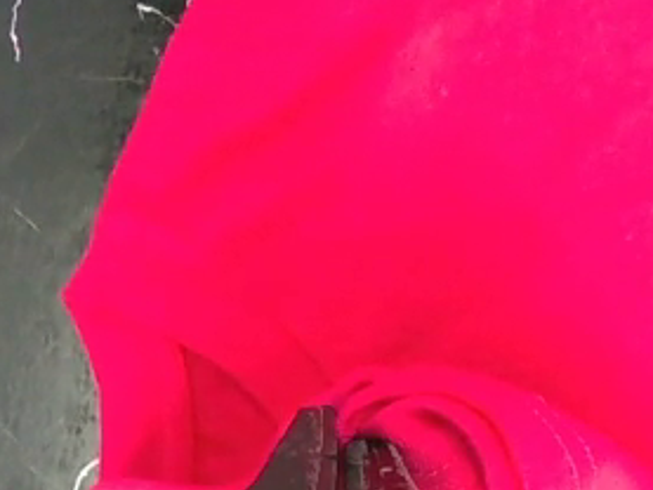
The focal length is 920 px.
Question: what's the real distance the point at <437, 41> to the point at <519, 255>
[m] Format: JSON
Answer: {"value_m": 0.061}

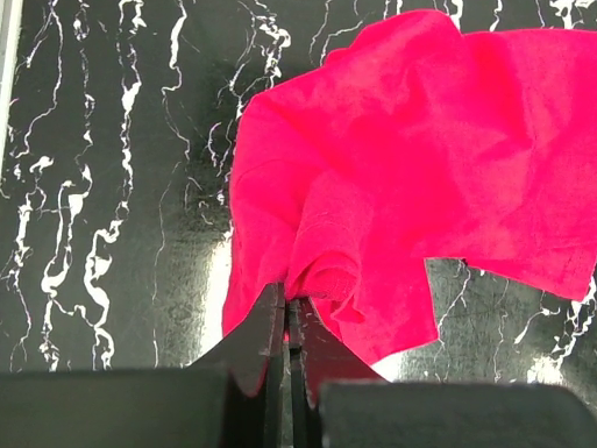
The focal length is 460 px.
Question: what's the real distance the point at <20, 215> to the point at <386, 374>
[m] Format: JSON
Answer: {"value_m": 0.363}

